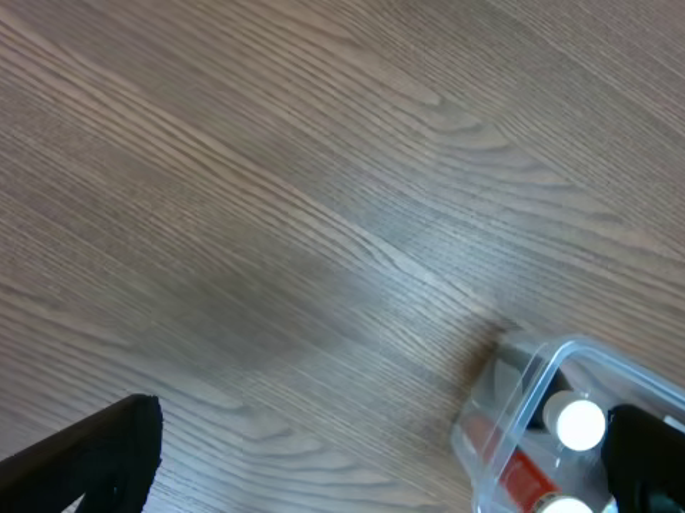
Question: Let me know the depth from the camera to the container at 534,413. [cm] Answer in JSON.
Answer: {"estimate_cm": 27.5}

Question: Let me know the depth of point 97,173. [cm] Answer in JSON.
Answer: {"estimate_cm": 34.9}

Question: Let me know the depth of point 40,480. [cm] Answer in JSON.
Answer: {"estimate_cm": 6.7}

